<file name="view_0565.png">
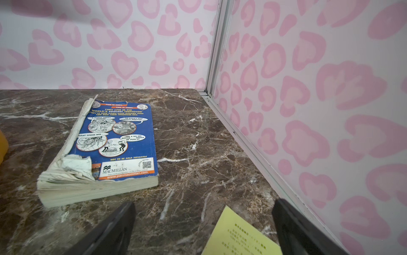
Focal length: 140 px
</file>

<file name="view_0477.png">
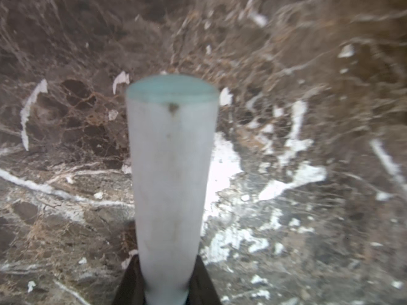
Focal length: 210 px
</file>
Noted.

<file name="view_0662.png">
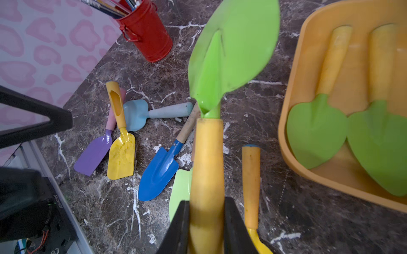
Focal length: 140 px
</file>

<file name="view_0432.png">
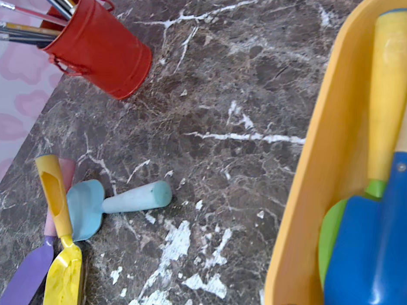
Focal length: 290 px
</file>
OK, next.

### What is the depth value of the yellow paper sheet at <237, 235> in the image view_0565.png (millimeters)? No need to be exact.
Looks like 181 mm.

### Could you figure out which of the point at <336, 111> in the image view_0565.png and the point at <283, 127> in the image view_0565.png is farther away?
The farther one is the point at <283, 127> in the image view_0565.png.

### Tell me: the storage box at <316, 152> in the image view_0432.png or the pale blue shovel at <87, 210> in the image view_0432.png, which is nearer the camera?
The storage box, by the look of it.

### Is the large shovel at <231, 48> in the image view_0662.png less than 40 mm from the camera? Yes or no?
no

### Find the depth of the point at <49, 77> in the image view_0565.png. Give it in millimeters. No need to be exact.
386 mm or so.

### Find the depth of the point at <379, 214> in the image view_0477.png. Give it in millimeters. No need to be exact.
Looks like 175 mm.

